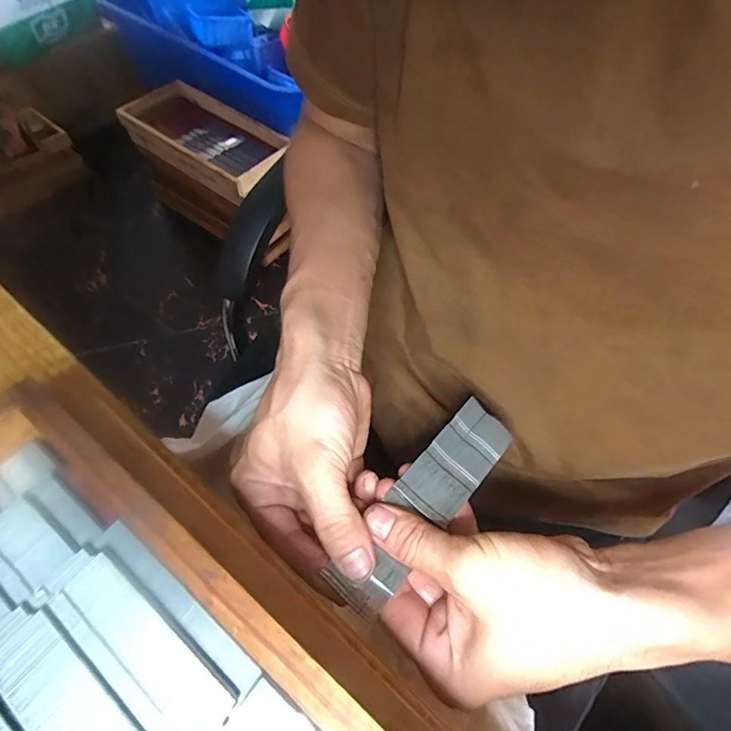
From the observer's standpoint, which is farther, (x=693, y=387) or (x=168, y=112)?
(x=168, y=112)

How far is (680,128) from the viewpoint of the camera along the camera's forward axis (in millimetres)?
181

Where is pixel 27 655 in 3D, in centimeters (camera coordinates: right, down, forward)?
(-11.9, 10.2, 16.6)

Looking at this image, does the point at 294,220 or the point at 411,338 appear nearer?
the point at 294,220

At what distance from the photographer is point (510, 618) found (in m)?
0.197

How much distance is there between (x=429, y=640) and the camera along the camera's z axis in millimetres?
220

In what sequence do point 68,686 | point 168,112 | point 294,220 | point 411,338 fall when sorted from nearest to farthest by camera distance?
point 68,686 < point 294,220 < point 411,338 < point 168,112

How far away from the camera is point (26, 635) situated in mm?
169

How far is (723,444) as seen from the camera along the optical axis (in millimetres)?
250

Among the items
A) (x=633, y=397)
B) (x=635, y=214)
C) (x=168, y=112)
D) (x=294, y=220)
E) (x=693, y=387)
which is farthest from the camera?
(x=168, y=112)

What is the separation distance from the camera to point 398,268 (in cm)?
43.4

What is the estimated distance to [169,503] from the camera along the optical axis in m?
0.205

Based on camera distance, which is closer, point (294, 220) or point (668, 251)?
point (668, 251)

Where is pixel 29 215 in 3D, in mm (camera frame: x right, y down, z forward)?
(-977, -435, 1367)

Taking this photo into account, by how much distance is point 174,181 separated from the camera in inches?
49.83

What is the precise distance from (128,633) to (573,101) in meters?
0.274

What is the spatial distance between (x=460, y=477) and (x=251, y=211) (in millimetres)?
397

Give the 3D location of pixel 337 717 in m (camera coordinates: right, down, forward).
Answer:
(-0.009, 0.106, 0.142)

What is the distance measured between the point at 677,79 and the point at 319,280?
201 millimetres

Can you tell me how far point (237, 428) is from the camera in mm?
414

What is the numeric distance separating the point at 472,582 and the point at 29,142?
172.7 cm

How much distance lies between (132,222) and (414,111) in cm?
144.9

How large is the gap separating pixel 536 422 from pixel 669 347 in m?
0.097
